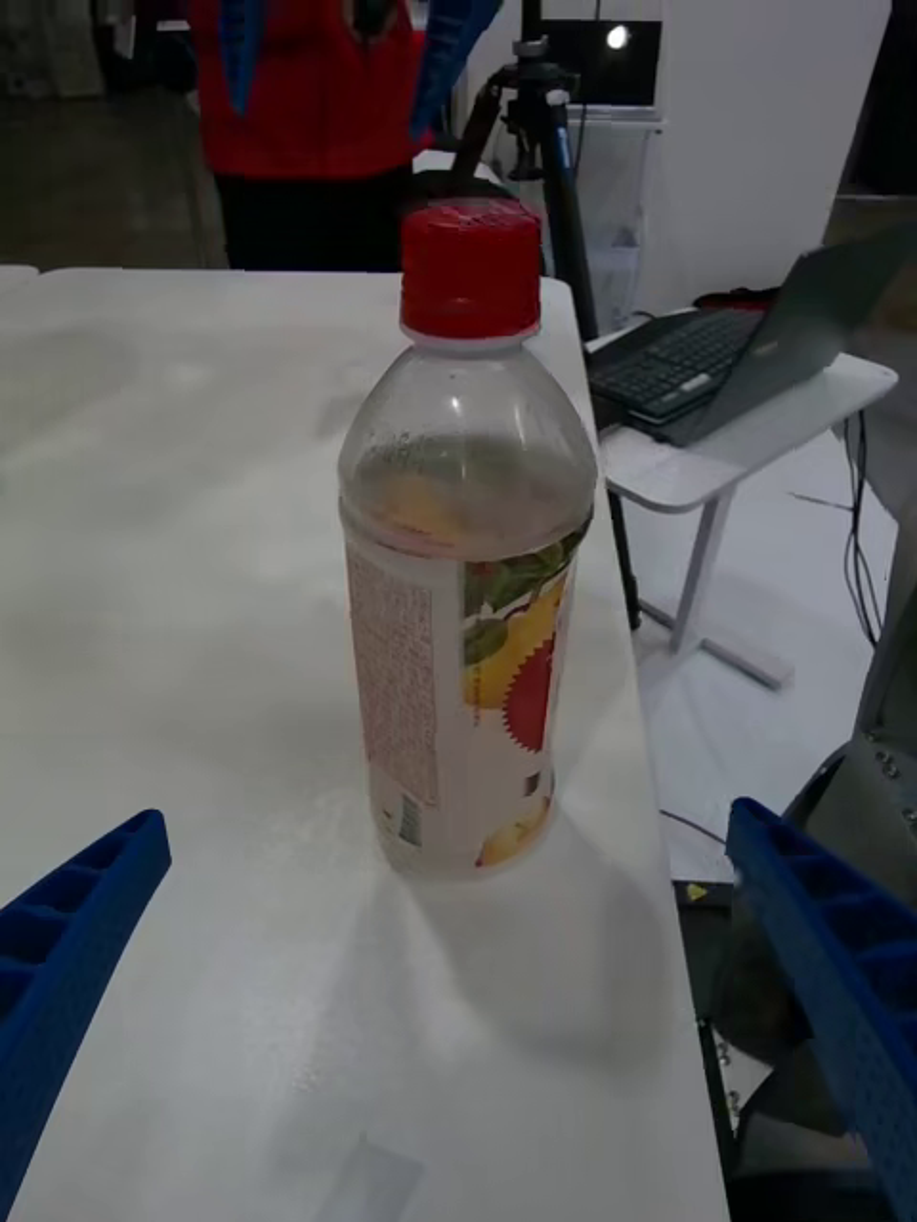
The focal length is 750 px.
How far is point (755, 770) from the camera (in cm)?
131.6
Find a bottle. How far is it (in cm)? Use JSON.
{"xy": [467, 499], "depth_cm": 16.9}
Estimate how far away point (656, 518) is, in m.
1.879
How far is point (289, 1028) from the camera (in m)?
0.227
